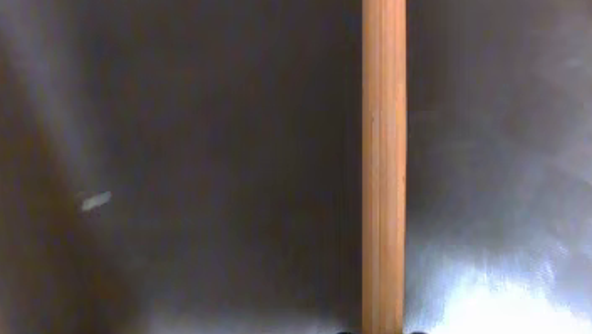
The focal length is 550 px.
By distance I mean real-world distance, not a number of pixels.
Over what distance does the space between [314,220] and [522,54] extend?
1.86 inches

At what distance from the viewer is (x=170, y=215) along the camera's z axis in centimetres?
10.3

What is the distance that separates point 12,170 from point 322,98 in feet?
0.185

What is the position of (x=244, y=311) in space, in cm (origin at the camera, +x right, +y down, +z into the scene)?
(-1.0, 2.7, 10.6)

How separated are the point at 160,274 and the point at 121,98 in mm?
33

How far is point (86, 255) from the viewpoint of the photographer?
10.6 cm

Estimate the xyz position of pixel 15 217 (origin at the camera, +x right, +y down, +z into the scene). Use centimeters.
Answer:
(-5.0, 0.9, 10.5)

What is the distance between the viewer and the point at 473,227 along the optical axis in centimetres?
9.8

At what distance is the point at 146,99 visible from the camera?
9.9cm

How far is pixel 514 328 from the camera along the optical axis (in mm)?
101

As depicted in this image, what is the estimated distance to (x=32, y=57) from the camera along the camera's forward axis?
0.100m

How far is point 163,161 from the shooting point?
0.101 meters

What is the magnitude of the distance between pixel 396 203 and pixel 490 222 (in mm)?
19

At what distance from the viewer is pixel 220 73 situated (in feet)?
0.318

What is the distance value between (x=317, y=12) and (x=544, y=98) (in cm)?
4.2

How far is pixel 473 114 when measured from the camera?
0.093 m

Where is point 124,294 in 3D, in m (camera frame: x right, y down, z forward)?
(-0.032, 0.024, 0.107)

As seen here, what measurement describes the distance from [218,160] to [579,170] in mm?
65
